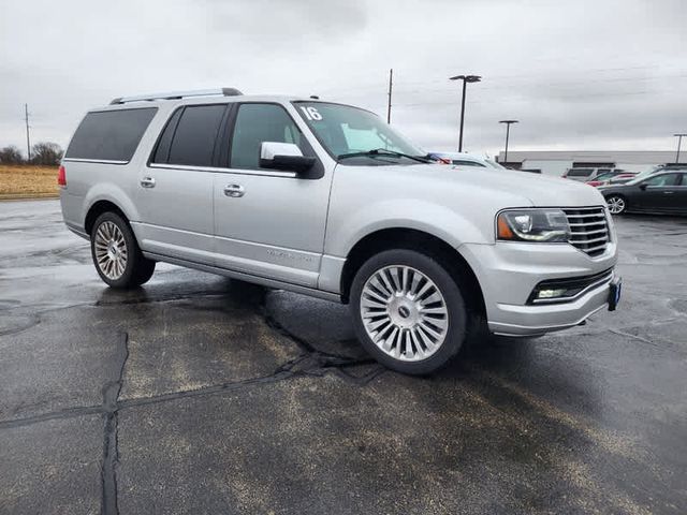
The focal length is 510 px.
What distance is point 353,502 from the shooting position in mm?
2160

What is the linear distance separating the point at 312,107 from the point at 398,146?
851 millimetres

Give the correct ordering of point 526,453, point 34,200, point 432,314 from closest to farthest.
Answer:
point 526,453 < point 432,314 < point 34,200

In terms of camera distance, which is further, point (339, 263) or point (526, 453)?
point (339, 263)

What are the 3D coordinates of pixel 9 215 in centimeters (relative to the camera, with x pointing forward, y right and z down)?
(1445, -945, -120)

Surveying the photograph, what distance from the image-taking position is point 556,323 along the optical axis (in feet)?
10.3

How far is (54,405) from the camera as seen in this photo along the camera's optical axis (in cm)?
294

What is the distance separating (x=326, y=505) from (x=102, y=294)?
13.8ft

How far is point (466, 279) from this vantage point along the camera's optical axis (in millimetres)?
3348

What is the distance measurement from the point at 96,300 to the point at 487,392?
3.96 m

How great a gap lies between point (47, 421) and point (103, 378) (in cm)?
57

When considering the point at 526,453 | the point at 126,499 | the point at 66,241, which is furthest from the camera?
the point at 66,241

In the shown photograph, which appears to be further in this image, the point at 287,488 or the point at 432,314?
the point at 432,314

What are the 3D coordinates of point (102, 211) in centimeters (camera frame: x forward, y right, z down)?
(558, -263, -50)

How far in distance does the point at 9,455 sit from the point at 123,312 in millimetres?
2432

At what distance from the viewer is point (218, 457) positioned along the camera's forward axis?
2.46 meters

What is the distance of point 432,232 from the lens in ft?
10.7

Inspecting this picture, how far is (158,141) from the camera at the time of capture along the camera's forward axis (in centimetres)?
498

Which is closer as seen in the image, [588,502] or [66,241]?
[588,502]

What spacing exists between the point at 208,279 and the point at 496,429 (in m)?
4.36

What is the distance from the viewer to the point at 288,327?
4438mm

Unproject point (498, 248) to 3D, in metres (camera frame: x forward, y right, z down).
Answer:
(3.08, 0.93, -0.05)

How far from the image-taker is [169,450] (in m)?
2.51
